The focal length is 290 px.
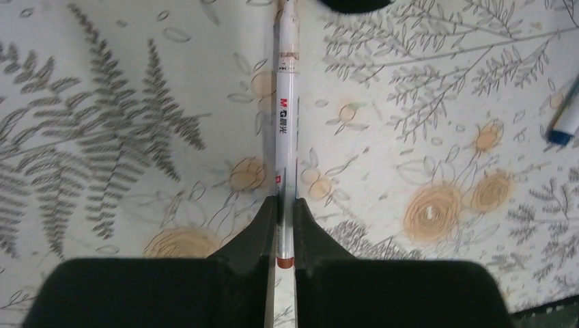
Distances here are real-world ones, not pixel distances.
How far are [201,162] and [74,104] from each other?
55 millimetres

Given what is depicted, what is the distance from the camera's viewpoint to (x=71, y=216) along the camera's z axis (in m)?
0.133

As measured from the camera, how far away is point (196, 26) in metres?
0.119

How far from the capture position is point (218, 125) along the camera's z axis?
13.4 centimetres

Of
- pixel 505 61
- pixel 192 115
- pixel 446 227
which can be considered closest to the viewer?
pixel 192 115

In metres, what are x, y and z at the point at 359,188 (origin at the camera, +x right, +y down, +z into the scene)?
(0.038, 0.012, 0.162)

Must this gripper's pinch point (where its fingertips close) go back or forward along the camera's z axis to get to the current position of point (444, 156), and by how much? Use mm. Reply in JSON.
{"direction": "forward", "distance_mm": 19}

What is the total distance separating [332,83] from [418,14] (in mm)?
52

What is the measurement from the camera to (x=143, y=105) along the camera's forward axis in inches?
4.91

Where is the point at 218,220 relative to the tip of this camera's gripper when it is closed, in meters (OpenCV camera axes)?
(-0.034, 0.008, 0.001)

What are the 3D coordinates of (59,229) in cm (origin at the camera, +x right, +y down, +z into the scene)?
(-10.7, 2.9, 13.4)

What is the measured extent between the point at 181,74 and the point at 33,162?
0.073 meters

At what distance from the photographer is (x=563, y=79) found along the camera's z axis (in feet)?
0.553

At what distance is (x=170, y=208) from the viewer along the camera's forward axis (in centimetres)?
14.2

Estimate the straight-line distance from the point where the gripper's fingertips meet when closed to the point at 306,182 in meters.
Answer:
0.016

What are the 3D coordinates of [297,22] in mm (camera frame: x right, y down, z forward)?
(3, -62, 126)

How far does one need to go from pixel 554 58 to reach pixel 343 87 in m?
0.125

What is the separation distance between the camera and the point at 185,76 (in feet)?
0.409

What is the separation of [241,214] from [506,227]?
7.11 inches

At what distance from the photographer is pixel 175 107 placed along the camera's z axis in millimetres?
128

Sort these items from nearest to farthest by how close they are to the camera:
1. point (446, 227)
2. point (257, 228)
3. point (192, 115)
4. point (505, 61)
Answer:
point (257, 228)
point (192, 115)
point (505, 61)
point (446, 227)

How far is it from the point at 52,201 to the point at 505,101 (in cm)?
23.6

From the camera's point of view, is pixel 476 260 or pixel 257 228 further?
pixel 476 260

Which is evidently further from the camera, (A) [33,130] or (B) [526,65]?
(B) [526,65]

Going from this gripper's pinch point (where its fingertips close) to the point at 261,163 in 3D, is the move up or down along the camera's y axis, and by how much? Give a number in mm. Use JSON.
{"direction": "up", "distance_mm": 21}

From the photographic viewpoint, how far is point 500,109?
0.544ft
